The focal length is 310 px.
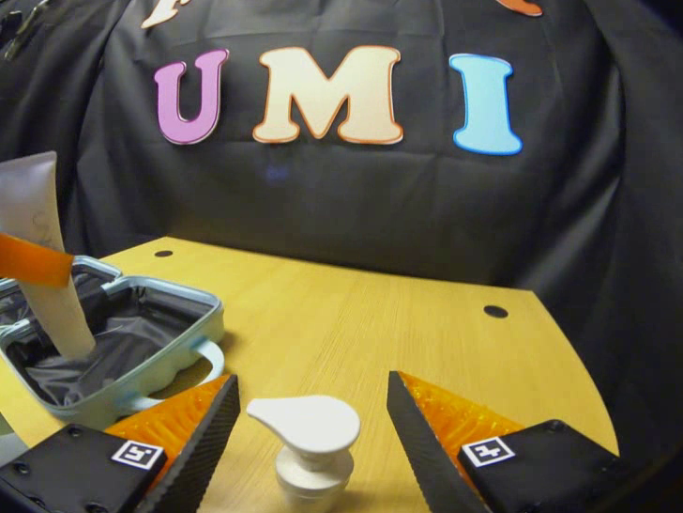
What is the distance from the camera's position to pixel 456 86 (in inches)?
22.17

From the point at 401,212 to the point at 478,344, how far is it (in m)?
0.375

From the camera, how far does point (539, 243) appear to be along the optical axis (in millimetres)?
636

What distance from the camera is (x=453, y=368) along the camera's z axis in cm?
39.2

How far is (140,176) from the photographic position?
759 mm

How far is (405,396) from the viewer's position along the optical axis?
124 mm

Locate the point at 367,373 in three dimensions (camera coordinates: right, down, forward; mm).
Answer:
(38, 181, 380)

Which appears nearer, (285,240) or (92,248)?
(285,240)

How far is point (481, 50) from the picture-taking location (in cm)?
51.5

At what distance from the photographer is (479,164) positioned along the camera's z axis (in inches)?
23.94

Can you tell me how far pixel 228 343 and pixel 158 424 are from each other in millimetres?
349

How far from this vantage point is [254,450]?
0.236 m

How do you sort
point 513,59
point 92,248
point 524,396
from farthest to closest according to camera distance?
point 92,248
point 513,59
point 524,396

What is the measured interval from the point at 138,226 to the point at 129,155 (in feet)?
0.922

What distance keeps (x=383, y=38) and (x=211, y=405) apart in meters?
0.834

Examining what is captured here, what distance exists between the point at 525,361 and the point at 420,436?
0.427 meters

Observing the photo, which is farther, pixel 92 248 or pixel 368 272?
pixel 92 248

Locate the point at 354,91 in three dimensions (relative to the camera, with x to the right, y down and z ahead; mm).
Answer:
(39, -438, 605)

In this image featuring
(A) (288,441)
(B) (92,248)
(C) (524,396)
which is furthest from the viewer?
(B) (92,248)

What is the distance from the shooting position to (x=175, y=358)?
0.308 meters

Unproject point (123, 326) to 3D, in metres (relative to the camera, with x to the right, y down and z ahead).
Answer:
(-0.350, 0.134, 0.377)

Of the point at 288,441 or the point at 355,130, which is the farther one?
the point at 355,130

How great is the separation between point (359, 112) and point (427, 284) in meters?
0.480
